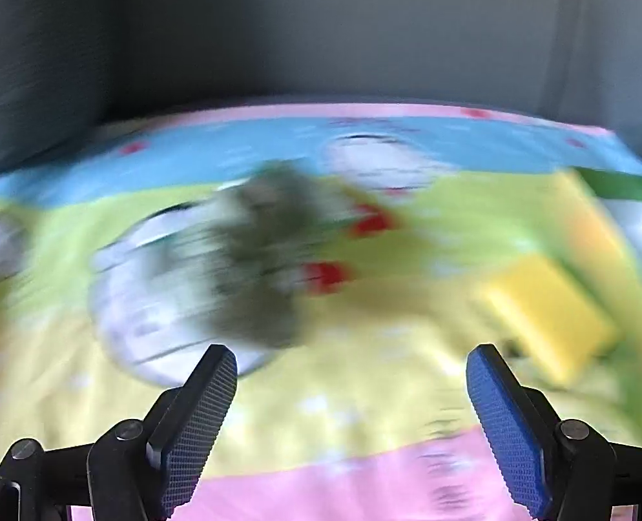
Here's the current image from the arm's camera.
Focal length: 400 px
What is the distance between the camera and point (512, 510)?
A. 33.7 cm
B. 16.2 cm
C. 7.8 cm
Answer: B
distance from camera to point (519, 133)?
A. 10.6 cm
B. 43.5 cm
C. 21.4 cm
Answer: B
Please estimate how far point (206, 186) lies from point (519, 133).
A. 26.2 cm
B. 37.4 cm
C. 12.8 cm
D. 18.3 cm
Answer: B
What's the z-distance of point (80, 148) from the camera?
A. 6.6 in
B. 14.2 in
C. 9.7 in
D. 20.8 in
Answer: B
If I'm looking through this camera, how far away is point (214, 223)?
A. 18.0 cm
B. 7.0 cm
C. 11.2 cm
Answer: A
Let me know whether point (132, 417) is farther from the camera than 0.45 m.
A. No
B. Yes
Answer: A
